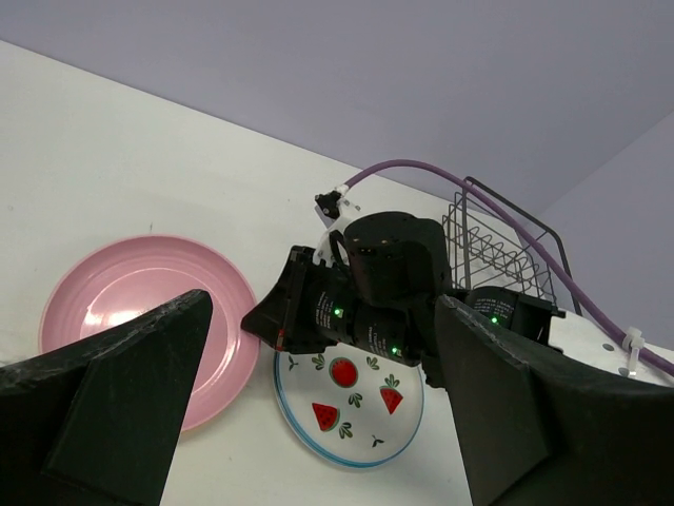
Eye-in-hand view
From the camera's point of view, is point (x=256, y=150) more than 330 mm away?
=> Yes
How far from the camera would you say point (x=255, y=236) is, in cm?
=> 59.0
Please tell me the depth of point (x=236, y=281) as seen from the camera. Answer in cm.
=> 48.0
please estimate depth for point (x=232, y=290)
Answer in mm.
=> 478
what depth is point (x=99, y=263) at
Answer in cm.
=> 42.4
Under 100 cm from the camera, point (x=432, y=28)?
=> Yes
